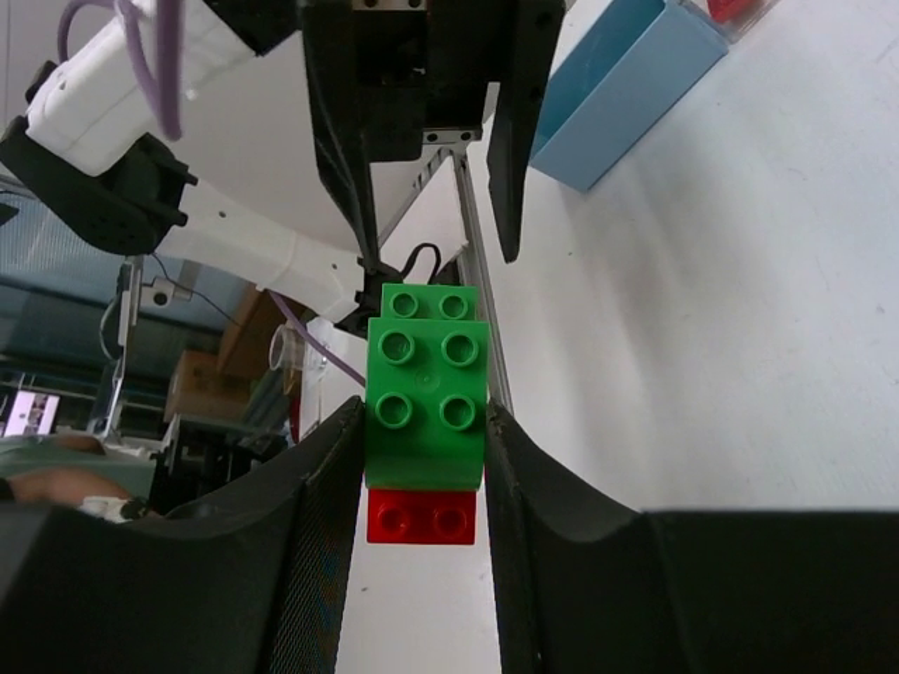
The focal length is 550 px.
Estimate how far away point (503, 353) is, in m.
0.59
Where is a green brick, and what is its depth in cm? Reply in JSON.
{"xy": [426, 393], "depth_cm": 14.8}
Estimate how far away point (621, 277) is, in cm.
47.3
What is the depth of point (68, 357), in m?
4.82
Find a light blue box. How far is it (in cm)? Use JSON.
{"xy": [648, 49], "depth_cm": 42.4}
